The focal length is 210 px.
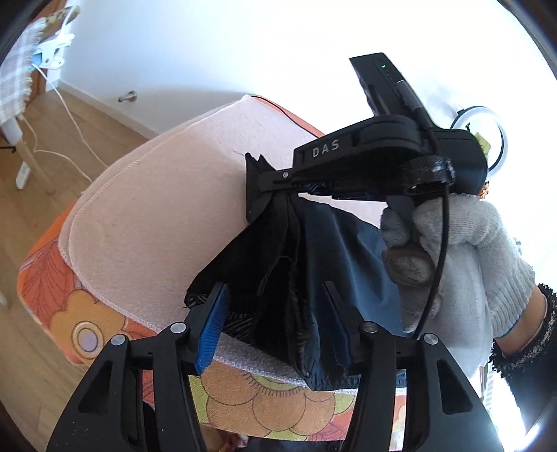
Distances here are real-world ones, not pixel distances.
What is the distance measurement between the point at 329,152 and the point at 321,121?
0.52 m

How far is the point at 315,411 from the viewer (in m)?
0.13

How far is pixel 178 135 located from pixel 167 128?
0.55 m

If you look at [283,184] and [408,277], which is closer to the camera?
[408,277]

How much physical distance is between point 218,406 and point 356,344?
104mm

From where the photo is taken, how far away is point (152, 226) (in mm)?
154

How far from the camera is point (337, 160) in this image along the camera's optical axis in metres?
0.11

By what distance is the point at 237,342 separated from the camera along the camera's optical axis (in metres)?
0.13

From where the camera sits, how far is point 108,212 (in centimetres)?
13.6

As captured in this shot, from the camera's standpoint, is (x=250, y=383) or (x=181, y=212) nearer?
(x=250, y=383)

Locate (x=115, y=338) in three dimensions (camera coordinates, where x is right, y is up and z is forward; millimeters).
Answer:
(-64, -43, 60)

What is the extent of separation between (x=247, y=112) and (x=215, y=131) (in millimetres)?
137

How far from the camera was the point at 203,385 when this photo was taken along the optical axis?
107 mm

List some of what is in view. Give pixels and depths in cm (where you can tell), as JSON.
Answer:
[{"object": "pink blanket", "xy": [167, 194], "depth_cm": 17.9}, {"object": "dark navy pants", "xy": [323, 250]}]

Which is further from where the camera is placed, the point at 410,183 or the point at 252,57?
the point at 252,57

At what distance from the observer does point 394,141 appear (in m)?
0.08

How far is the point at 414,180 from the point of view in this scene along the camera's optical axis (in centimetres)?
8.4

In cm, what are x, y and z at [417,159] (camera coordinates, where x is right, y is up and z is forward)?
(6.7, 3.4, 8.2)
